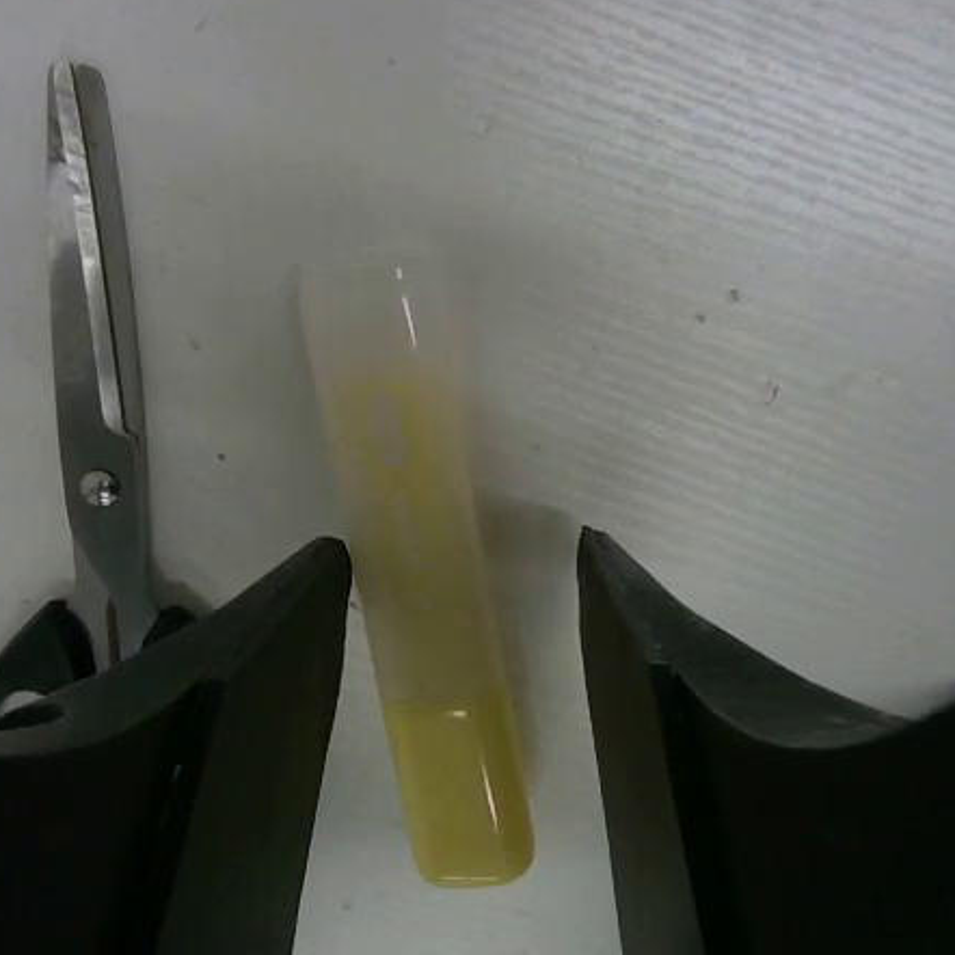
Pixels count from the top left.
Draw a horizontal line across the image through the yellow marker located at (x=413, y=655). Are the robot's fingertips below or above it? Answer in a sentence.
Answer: In the image, the robot's fingertips are above the yellow marker located at (x=413, y=655).
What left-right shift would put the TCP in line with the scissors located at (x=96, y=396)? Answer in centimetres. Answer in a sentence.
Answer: The lateral shift required before the jaws line up with the scissors located at (x=96, y=396) is 6.5 centimetres to the left.
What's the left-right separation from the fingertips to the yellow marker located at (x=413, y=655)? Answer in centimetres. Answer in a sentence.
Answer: The arm's lateral step to align the jaws with the yellow marker located at (x=413, y=655) is 0.9 centimetres to the left.
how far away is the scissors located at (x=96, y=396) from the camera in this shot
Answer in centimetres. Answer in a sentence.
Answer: The scissors located at (x=96, y=396) is at a depth of 15.1 centimetres.
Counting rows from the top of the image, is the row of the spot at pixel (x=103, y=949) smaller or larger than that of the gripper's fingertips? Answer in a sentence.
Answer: The row number is larger for the spot at pixel (x=103, y=949).
